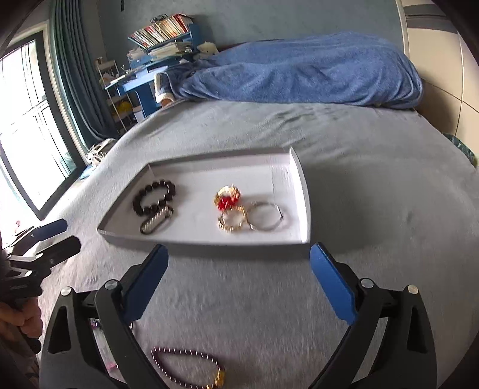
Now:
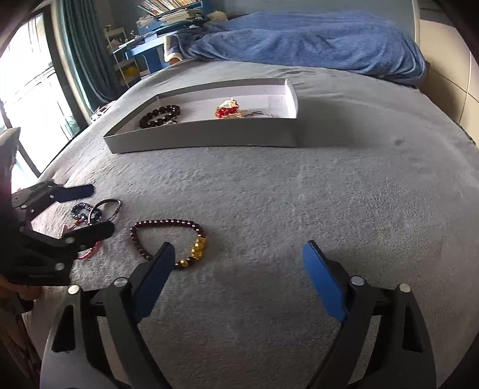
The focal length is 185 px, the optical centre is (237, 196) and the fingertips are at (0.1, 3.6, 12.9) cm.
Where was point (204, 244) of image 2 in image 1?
[224, 374]
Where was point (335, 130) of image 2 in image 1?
[349, 224]
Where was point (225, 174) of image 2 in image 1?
[235, 302]
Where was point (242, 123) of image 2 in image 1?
[249, 248]
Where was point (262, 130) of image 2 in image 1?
[271, 251]
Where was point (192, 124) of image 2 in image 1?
[194, 245]
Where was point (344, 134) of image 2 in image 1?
[358, 230]
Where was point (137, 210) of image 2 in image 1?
[153, 333]
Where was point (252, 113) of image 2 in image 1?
[256, 204]
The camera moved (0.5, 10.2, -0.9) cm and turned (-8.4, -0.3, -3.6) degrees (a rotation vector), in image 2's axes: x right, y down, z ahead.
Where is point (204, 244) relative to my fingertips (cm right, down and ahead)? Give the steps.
In image 1: (224, 374)
Lens distortion: too large to triangulate
Depth ≈ 13.4 cm
Right of the camera ≈ -2.5 cm
Down from the camera ≈ 3.6 cm
From the fingertips = (right, down, depth) - fingertips = (-2.5, 3.6, 13.4) - (0.1, 3.6, 12.9) = (-2.6, 0.0, 0.5) cm
Between the fingers? maybe
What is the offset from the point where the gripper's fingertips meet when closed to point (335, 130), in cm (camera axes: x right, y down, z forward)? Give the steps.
In image 1: (349, 224)
Lens distortion: too large to triangulate
Depth ≈ 22.0 cm
Right of the camera ≈ 13.7 cm
Down from the camera ≈ -9.2 cm
From the fingertips = (right, down, depth) - fingertips = (13.7, -9.2, 22.0) - (0.1, 3.6, 12.9) = (13.6, -12.8, 9.1) cm
Between the fingers? no
